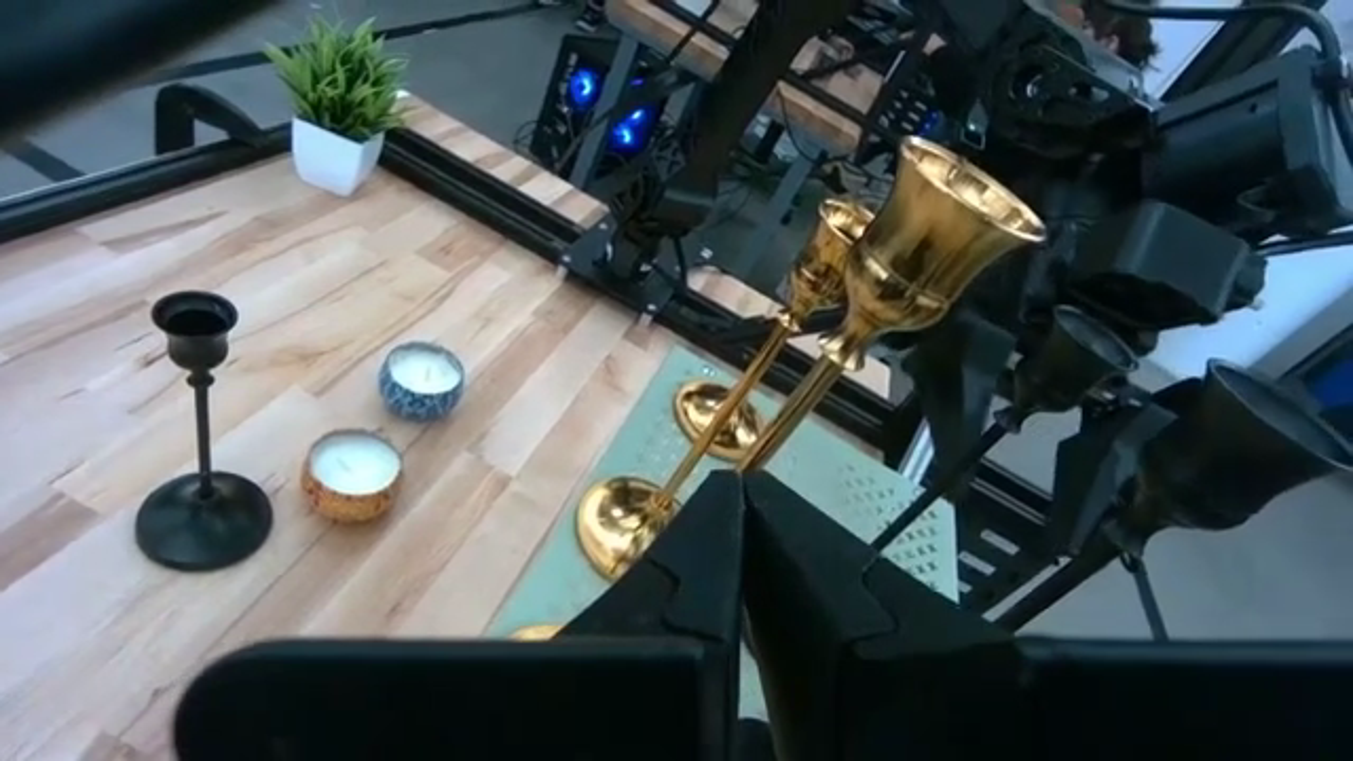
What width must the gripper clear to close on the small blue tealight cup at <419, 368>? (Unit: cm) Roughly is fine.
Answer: I'd estimate 6 cm.
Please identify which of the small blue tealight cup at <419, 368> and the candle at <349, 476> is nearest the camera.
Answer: Looks like the candle.
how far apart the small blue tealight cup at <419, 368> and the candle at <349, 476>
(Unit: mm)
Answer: My estimate is 120 mm.
